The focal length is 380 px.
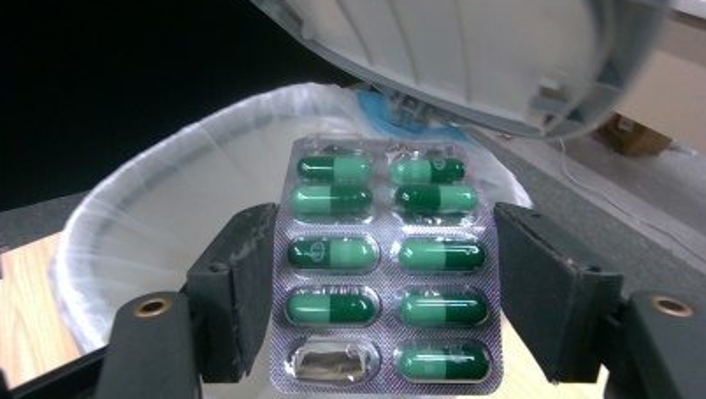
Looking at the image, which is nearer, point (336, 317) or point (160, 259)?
point (336, 317)

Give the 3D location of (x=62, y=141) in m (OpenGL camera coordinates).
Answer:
(-0.608, 0.121, -0.787)

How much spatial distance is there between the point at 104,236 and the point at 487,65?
19.7 centimetres

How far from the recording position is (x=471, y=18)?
0.495ft

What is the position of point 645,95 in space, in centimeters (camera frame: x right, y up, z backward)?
(97.5, 34.6, -127.5)

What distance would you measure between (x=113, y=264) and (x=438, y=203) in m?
0.164

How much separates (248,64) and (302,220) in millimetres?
912

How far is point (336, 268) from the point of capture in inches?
3.67

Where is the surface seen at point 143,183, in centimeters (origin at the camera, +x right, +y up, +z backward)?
(-11.3, 0.8, -20.3)

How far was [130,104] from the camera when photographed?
2.682 ft

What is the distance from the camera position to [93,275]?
16.9cm

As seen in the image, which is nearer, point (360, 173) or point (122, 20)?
point (360, 173)

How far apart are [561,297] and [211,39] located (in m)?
0.911

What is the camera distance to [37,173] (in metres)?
0.798

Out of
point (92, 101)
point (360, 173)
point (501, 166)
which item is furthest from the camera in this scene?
point (92, 101)

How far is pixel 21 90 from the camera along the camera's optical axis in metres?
0.693

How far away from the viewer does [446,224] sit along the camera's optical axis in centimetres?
9.8

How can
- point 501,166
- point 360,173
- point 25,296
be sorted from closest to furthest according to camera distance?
point 360,173 → point 501,166 → point 25,296

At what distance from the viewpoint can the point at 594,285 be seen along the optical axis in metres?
0.066

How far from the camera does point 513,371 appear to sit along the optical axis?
0.374m

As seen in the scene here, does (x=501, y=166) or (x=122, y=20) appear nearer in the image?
(x=501, y=166)

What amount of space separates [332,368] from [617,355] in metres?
0.054
